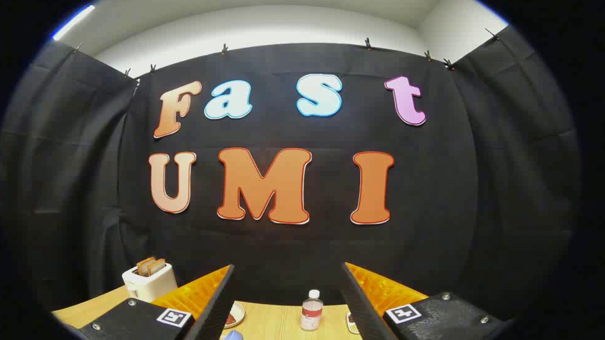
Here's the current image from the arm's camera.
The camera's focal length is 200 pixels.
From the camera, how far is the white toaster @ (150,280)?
37.4 cm

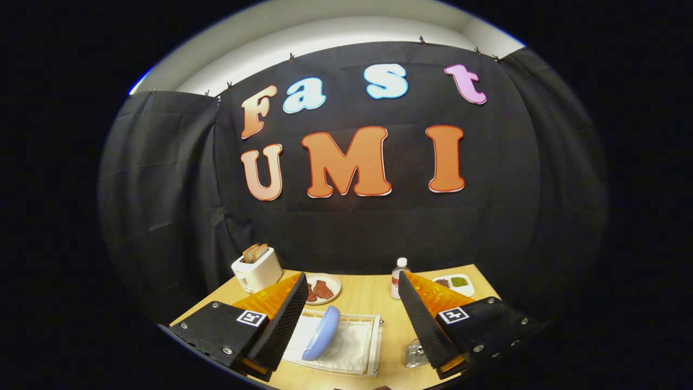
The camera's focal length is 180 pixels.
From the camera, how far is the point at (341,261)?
74.8 cm

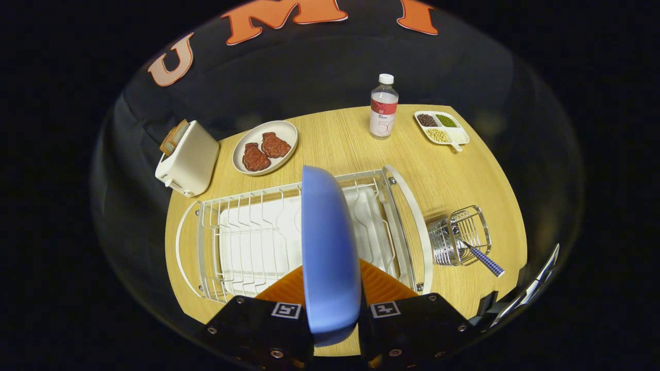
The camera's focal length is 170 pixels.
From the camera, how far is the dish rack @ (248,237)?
30.4 cm

